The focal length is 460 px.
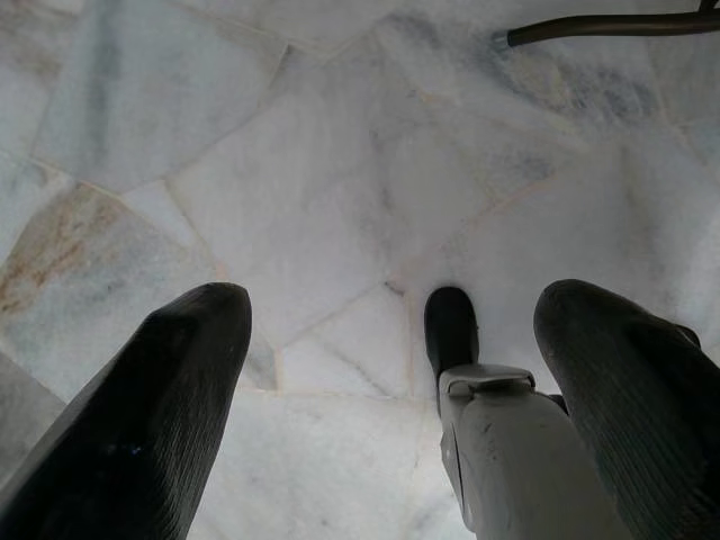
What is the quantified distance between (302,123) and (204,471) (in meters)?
0.668

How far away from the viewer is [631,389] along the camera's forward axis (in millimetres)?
69

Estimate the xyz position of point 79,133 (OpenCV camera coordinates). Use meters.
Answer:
(-0.462, -0.225, 0.735)

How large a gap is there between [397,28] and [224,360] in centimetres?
70.2

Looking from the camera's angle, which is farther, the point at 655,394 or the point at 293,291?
the point at 293,291

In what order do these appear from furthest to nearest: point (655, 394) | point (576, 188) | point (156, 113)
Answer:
point (156, 113), point (576, 188), point (655, 394)

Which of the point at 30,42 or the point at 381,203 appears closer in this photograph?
the point at 381,203

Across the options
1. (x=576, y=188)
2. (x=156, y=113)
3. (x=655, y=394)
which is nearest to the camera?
(x=655, y=394)

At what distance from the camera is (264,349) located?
694mm

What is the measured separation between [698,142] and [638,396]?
0.721 meters

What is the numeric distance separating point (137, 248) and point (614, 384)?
0.763 m

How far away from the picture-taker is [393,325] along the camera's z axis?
2.200ft

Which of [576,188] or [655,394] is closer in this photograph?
[655,394]

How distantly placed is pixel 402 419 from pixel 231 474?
0.278 m

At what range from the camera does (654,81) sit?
0.631m

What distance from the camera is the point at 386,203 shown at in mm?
674

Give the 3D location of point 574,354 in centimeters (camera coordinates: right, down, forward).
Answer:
(3.9, 1.5, 8.6)

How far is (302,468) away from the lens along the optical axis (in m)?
0.687

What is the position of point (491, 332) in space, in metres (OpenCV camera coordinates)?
(0.177, 0.085, 0.654)

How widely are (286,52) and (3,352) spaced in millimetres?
667

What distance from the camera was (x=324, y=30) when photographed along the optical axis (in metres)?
0.686

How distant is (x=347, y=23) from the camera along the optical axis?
0.682 m

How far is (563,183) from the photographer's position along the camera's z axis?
64.4 centimetres
